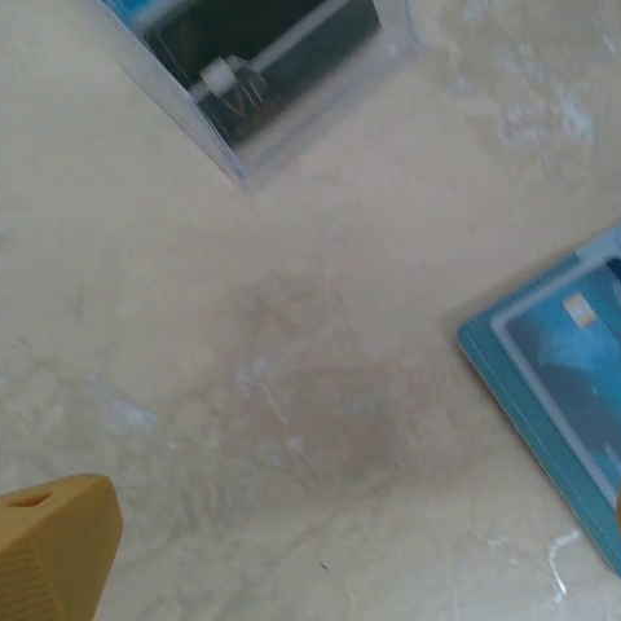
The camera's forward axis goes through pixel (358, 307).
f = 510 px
Prompt: Locate the card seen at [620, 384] relative to the gripper fingertips. Express the answer as x, y, z in mm on the camera axes x right, y down, z forward.
Response: 93, -6, 86

